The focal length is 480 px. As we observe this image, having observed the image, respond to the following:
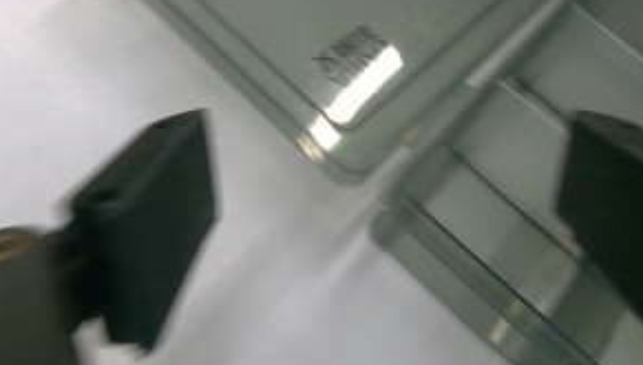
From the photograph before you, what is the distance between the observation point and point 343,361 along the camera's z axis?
0.462ft

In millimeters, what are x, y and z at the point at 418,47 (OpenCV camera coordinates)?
(39, -54, 190)

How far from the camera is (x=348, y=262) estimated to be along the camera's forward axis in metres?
0.15

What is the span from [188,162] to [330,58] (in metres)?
0.11

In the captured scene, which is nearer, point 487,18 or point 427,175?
point 427,175

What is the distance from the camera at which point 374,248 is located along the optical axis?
0.514 feet

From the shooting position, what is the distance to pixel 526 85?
19.0 centimetres

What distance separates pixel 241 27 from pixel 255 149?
5.0 cm

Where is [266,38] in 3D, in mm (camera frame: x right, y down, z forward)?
(-20, -54, 183)

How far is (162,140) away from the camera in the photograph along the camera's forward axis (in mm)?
89

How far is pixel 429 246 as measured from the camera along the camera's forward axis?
0.12 m

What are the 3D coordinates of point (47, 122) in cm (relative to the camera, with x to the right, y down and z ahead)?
(-8.8, -1.9, 16.0)

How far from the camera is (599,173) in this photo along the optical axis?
0.09 meters

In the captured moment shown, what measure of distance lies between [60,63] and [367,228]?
11.9 centimetres

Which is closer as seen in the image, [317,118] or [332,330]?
[332,330]

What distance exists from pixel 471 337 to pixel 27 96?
0.535 feet

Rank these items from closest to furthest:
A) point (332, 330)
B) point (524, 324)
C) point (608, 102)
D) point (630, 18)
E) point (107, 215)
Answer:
point (107, 215), point (524, 324), point (332, 330), point (608, 102), point (630, 18)

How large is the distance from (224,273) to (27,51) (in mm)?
103

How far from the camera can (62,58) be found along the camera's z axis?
0.17 meters

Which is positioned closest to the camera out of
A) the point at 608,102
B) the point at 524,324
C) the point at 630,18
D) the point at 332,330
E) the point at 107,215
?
the point at 107,215

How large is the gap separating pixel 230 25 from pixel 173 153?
111mm

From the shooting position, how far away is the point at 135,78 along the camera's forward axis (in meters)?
0.17

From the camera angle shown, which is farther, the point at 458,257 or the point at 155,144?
the point at 458,257
